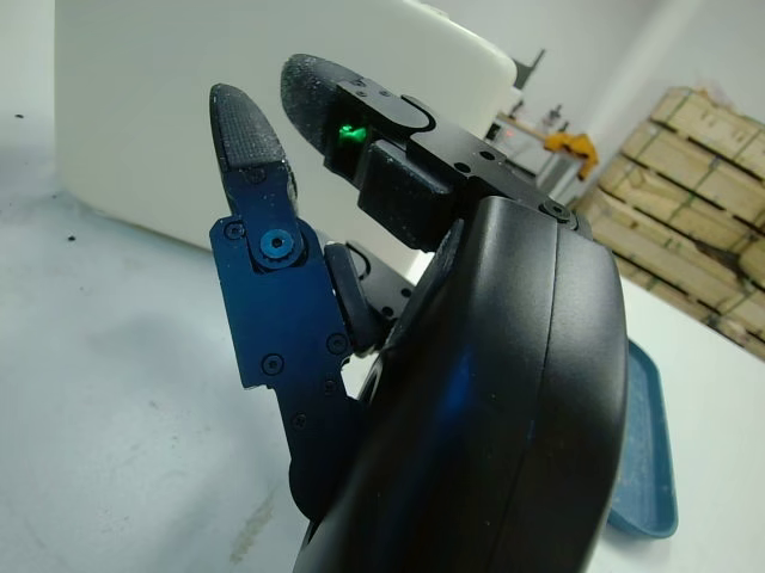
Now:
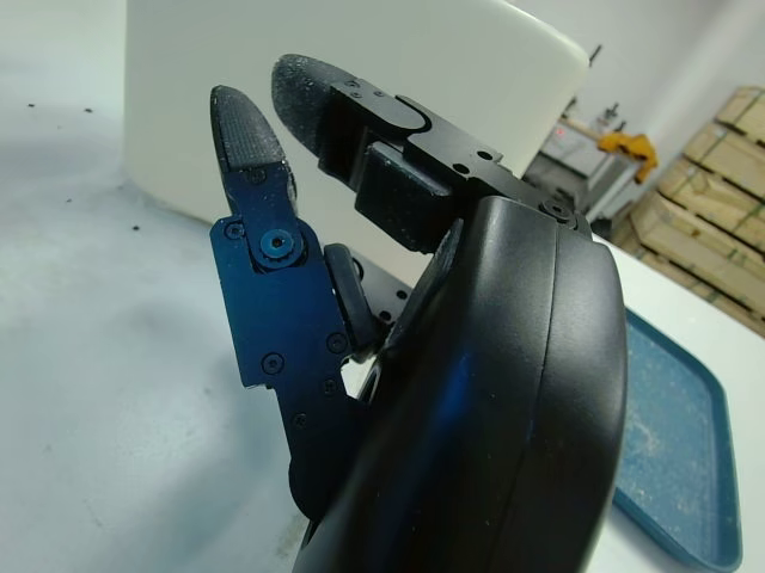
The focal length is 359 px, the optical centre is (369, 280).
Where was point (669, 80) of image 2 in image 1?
[607, 82]
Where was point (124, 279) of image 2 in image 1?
[60, 293]
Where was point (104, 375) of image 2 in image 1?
[41, 394]
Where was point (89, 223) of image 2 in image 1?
[20, 236]
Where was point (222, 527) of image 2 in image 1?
[173, 538]
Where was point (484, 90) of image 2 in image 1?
[420, 97]
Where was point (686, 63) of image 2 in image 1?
[622, 66]
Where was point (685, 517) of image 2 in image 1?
[625, 489]
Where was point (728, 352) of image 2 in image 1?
[662, 334]
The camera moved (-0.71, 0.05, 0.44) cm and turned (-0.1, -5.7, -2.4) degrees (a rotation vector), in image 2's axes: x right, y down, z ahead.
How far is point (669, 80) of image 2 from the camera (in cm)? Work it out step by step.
Match in image 1: (607, 82)
Lens distortion: small
Without the rotation = (607, 82) rotated by (0.1, 5.7, 2.4) degrees = (672, 78)
Disparity in x = 672 − 669 = 3 px, too small to triangulate
Estimated depth ≈ 265.6 cm
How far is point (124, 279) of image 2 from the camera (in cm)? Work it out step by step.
Match in image 1: (60, 293)
Lens distortion: small
Without the rotation = (60, 293) rotated by (0.1, 5.7, 2.4) degrees = (117, 280)
Disparity in x = 117 − 124 = -7 px, too small to triangulate
Estimated depth ≈ 16.3 cm
